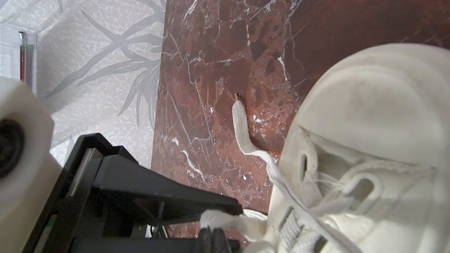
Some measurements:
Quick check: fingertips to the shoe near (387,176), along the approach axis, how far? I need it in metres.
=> 0.010 metres
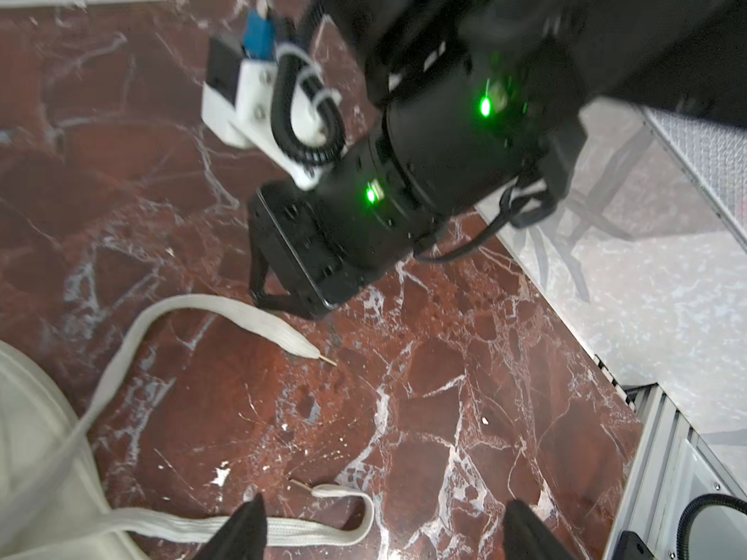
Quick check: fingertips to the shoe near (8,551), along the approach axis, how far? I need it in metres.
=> 0.032 metres
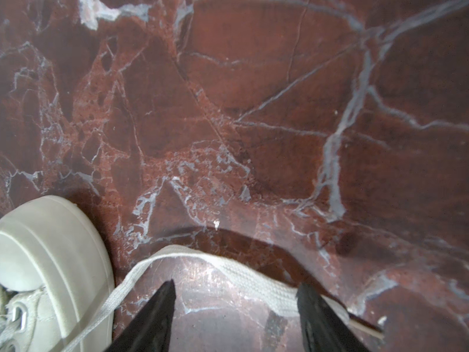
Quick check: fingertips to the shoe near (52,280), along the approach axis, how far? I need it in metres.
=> 0.034 metres
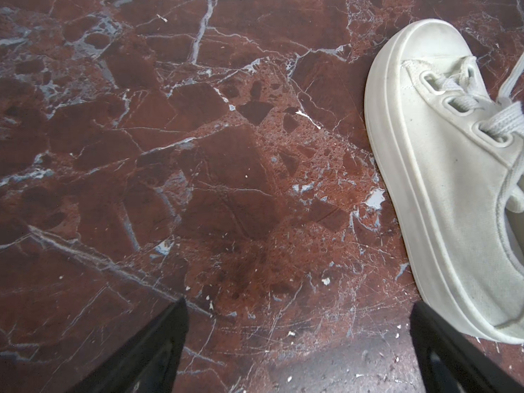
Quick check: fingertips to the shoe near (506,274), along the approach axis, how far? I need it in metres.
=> 0.036 metres
